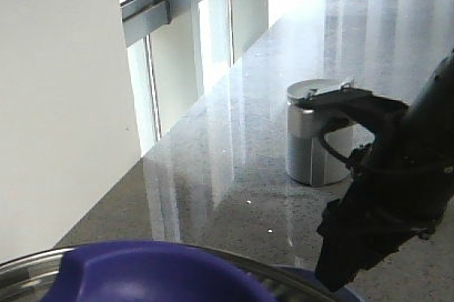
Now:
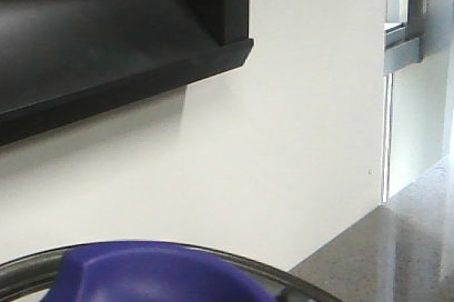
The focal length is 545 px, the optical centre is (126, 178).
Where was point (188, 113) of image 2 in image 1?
out of view
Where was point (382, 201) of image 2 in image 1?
[143, 154]
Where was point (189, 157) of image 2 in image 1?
out of view
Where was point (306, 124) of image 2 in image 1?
[58, 91]
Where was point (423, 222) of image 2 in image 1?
[177, 166]
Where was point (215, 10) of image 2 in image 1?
out of view
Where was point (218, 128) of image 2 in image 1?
out of view
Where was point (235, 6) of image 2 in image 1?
out of view
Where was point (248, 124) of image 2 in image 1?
out of view
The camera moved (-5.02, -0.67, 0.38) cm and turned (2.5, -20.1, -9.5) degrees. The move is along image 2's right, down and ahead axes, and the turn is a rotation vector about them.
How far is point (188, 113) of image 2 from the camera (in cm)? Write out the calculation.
Match in image 1: out of view, so can't triangulate
Estimated depth: about 53.8 cm
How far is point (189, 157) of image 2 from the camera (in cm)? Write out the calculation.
Match in image 1: out of view, so can't triangulate
Estimated depth: about 54.9 cm
